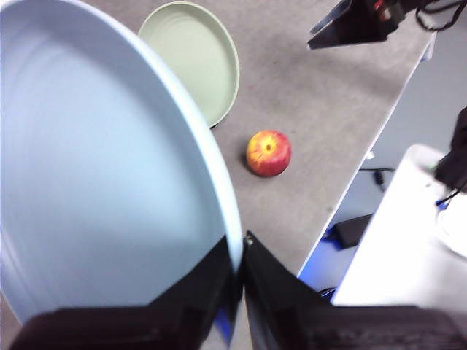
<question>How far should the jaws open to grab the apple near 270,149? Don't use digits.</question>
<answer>seven centimetres</answer>
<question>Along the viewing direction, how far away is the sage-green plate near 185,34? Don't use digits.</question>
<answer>fifty-three centimetres</answer>
